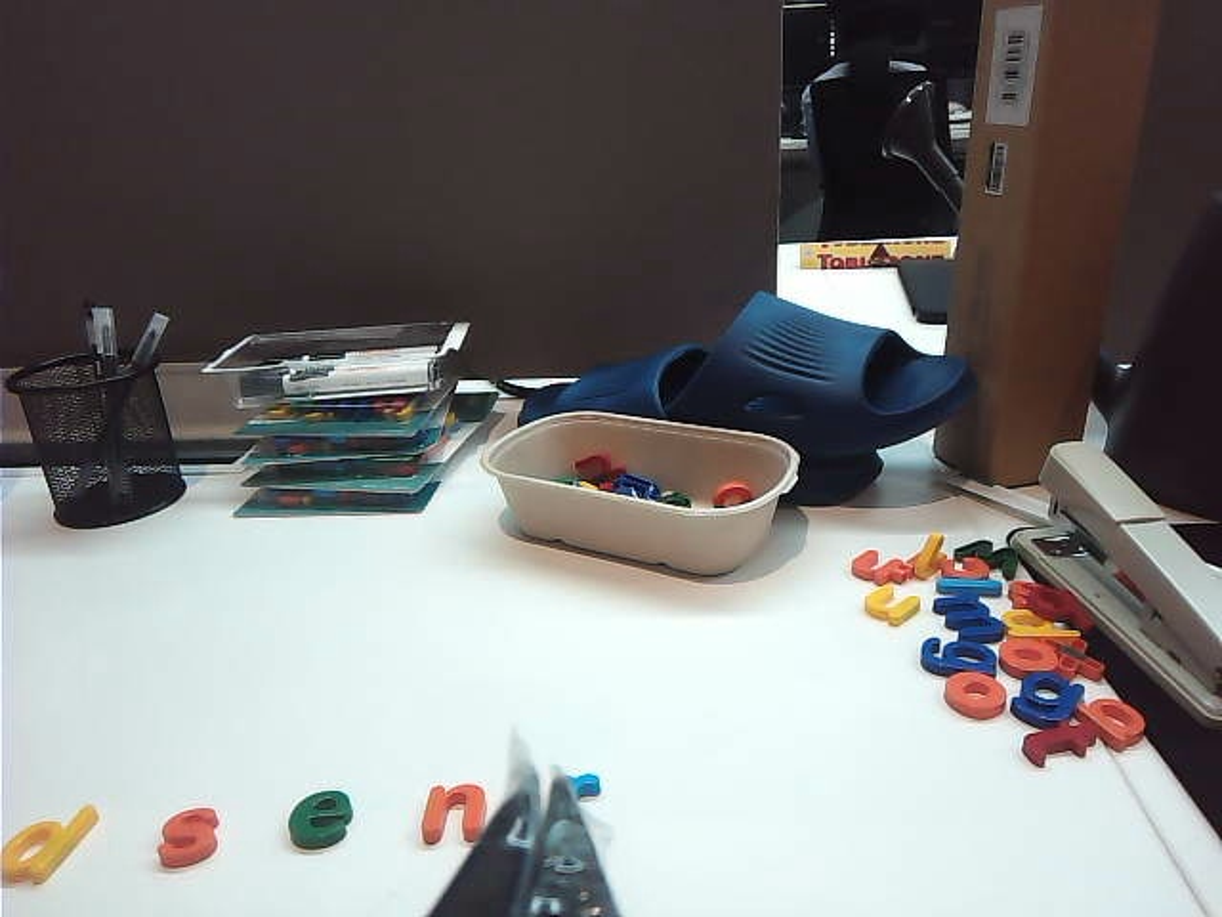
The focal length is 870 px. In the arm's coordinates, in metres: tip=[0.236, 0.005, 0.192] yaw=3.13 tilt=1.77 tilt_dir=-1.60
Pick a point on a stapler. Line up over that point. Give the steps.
Stapler: pixel (1110, 549)
Spot straight below the gripper: below the image
Offset right in the image ~ 0.229 m
Offset up in the image ~ 0.299 m
Image right, in the arm's axes = (cos(yaw), sin(yaw)) = (cos(3.13), sin(3.13)) = (-1.000, 0.012)
Image up, in the arm's axes = (-sin(yaw), cos(yaw)) = (-0.012, -1.000)
Move = offset right * image right + offset up * image up = 0.229 * (-1.000, 0.012) + 0.299 * (-0.012, -1.000) = (-0.233, -0.296) m
Goal = tip + move = (0.236, 0.005) + (-0.233, -0.296) = (0.003, -0.291) m
Distance to move = sqrt((-0.233)**2 + (-0.296)**2) = 0.377 m
Lined up already (within 0.02 m)? 0.377 >= 0.02, so no
